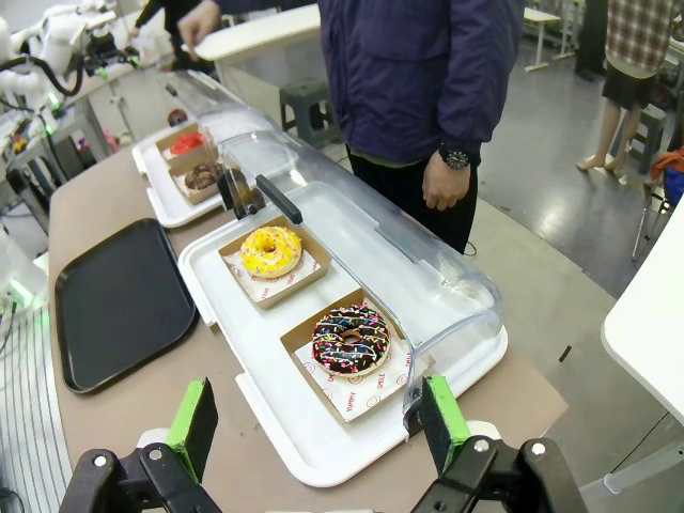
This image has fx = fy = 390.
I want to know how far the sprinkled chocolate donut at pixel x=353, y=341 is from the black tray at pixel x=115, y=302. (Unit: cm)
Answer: 43.2cm
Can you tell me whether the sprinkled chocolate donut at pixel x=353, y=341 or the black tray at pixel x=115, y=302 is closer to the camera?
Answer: The sprinkled chocolate donut
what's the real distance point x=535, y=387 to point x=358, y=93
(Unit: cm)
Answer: 59.4cm
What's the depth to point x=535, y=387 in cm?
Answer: 41.8cm
